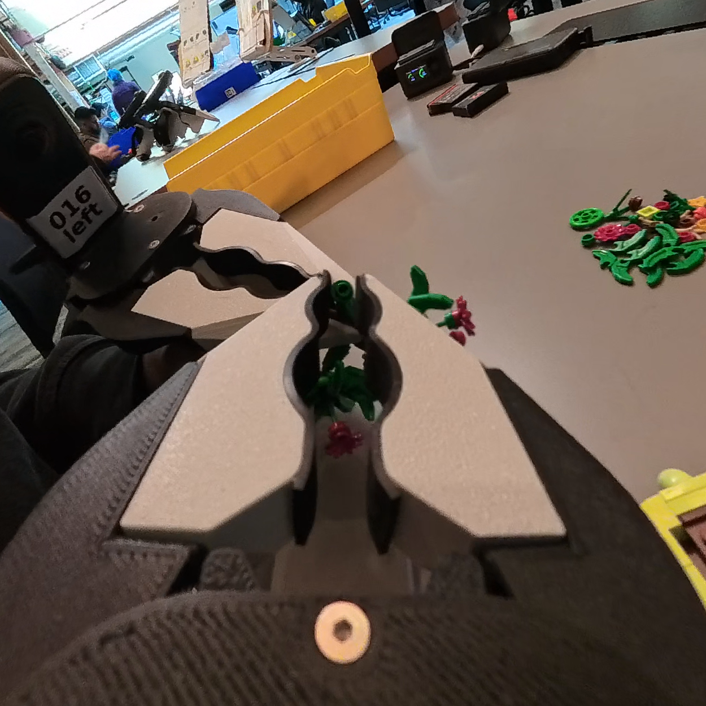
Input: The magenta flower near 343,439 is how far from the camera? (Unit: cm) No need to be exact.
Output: 16 cm.
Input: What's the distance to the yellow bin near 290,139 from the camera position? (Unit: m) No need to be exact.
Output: 0.51 m.
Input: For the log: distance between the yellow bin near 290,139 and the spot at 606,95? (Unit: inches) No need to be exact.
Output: 13 in.
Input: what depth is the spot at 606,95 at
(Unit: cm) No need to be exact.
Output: 38 cm.
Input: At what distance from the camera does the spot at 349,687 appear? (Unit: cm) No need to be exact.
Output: 5 cm.
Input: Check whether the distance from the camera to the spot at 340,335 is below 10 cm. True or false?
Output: False.
